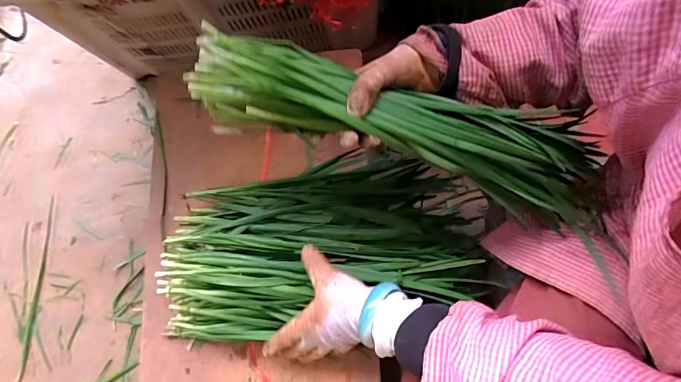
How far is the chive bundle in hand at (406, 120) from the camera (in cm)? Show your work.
Endpoints: (197, 39), (590, 178)
True size: about 38.9 cm
Size in pixels = sqrt((590 - 197)^2 + (178 - 39)^2) = 417 px
Focal length: about 410 px
Distance = focal length * true size / size in pixels = 410 * 38.9 / 417 = 38.2 cm
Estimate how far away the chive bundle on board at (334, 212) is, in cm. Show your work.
Endpoints: (157, 283), (471, 220)
True size: about 38.2 cm
Size in pixels = sqrt((471 - 157)^2 + (283 - 220)^2) = 320 px
Distance = focal length * true size / size in pixels = 410 * 38.2 / 320 = 48.9 cm
